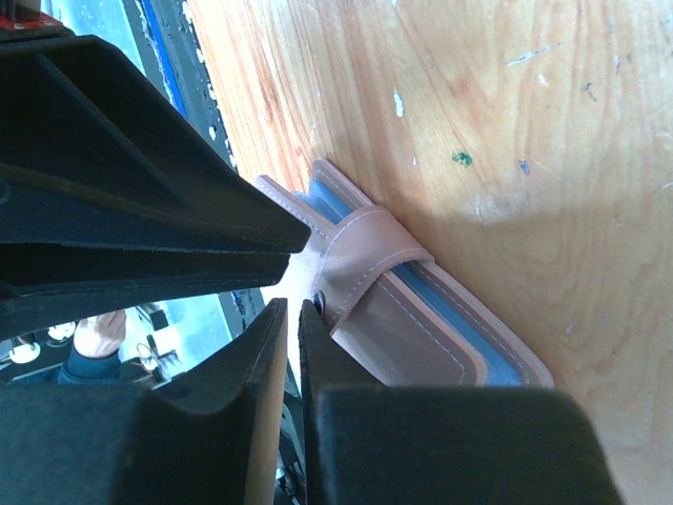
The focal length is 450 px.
Distance of the spot at pixel (634, 473) from the lens in inches? Answer: The depth is 3.9 in.
Distance of the spot at pixel (169, 137) from the lens in inches? Answer: The depth is 4.9 in.
Distance of the spot at pixel (134, 37) from the lens in inches? Answer: The depth is 12.8 in.
